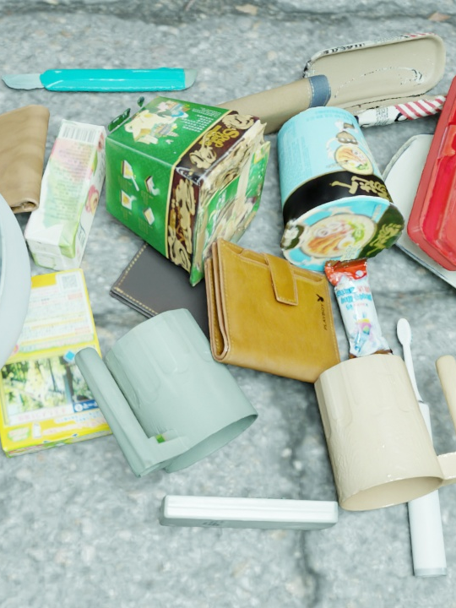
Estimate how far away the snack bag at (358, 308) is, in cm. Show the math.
Edge pixels: (342, 261), (369, 355)
Real size parallel to the image plane: about 8.7 cm
Size in pixels = sqrt((369 - 342)^2 + (355 - 261)^2) = 98 px
Focal length: about 770 px
Distance from the camera = focal length * real size / size in pixels = 770 * 8.7 / 98 = 68.4 cm
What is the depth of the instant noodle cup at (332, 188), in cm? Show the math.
Edge pixels: (322, 107), (322, 272)
Real size parallel to the image plane: about 14.9 cm
Size in pixels = 272 - 107 = 165 px
Distance from the camera = focal length * real size / size in pixels = 770 * 14.9 / 165 = 69.5 cm
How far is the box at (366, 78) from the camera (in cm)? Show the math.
Edge pixels: (303, 76), (445, 50)
Real size parallel to the image plane: about 14.3 cm
Size in pixels = sqrt((445 - 303)^2 + (76 - 50)^2) = 144 px
Distance from the camera = focal length * real size / size in pixels = 770 * 14.3 / 144 = 76.5 cm
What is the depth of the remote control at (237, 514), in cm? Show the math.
Edge pixels: (160, 510), (338, 516)
Real size parallel to the image plane: about 13.8 cm
Size in pixels = sqrt((338 - 160)^2 + (516 - 510)^2) = 178 px
Distance from the camera = focal length * real size / size in pixels = 770 * 13.8 / 178 = 59.7 cm
